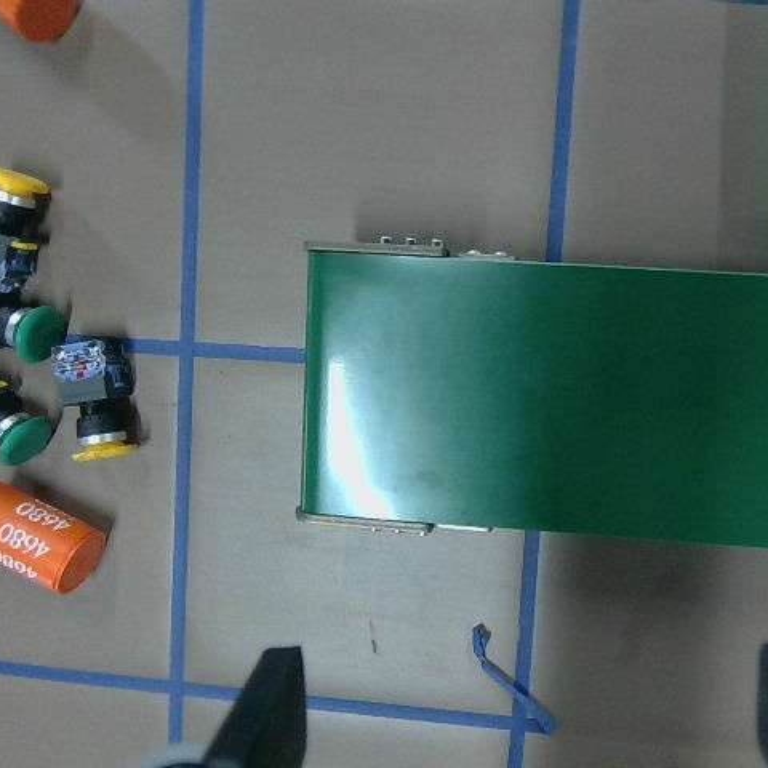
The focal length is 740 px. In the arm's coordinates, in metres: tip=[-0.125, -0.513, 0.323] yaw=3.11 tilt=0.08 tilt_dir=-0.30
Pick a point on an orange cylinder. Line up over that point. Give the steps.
Orange cylinder: at (45, 544)
Where the gripper would land: (536, 452)
Gap right in the image ≈ -0.311 m
Gap up in the image ≈ -0.066 m
Image right, in the arm's axes = (cos(yaw), sin(yaw)) = (cos(3.11), sin(3.11)) = (-1.000, 0.032)
Image up, in the arm's axes = (-sin(yaw), cos(yaw)) = (-0.032, -1.000)
Move = gap right × image right + gap up × image up = -0.311 × (-1.000, 0.032) + (-0.066) × (-0.032, -1.000) = (0.313, 0.056) m
New position = tip + move = (-0.125, -0.513) + (0.313, 0.056) = (0.188, -0.457) m
Length of the move = √(0.313² + 0.056²) = 0.318 m
Lined up to begin with (within 0.02 m)? 0.318 ≥ 0.02, so no
